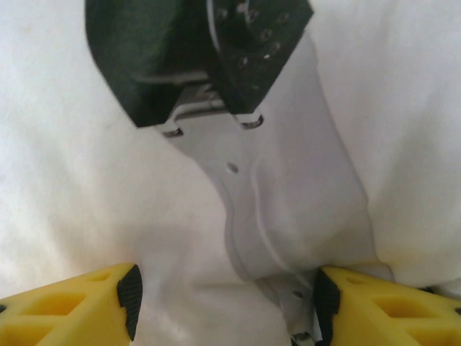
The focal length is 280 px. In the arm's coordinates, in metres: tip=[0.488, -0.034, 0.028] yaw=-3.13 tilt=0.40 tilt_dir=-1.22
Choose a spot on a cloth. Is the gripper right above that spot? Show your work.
Cloth: pixel (98, 194)
Where the gripper would land: (228, 278)
Error right in the image ≈ -0.041 m
Error up in the image ≈ 0.028 m
Image right, in the arm's axes = (cos(yaw), sin(yaw)) = (cos(-3.13), sin(-3.13)) = (-1.000, -0.012)
Image up, in the arm's axes = (-sin(yaw), cos(yaw)) = (0.012, -1.000)
Move = error right · image right + error up · image up = -0.041 · (-1.000, -0.012) + 0.028 · (0.012, -1.000) = (0.041, -0.028) m
Goal = tip + move = (0.488, -0.034) + (0.041, -0.028) = (0.529, -0.062) m
Distance to move = √(0.041² + (-0.028)²) = 0.050 m
Lined up (within 0.02 m)? 0.050 ≥ 0.02, so no
